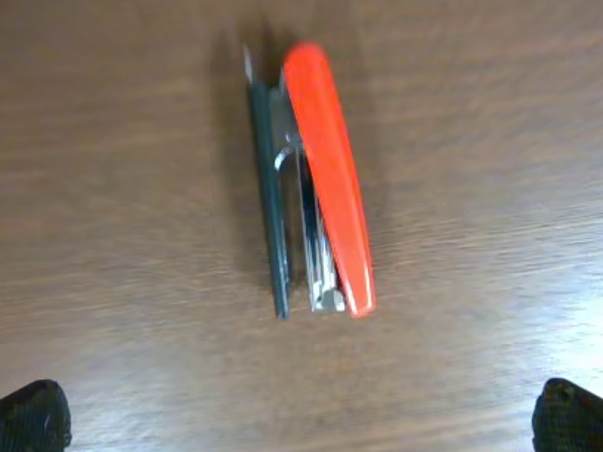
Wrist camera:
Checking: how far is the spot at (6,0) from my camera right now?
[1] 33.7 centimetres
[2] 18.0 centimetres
[2]
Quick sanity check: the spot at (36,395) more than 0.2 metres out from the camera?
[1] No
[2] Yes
[1]
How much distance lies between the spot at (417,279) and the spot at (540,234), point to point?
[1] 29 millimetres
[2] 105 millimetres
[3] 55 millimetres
[3]
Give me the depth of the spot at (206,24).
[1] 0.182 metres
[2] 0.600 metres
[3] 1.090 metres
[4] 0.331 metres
[1]
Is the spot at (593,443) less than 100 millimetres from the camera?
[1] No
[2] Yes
[2]
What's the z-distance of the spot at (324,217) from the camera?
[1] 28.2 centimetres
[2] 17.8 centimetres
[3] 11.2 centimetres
[2]
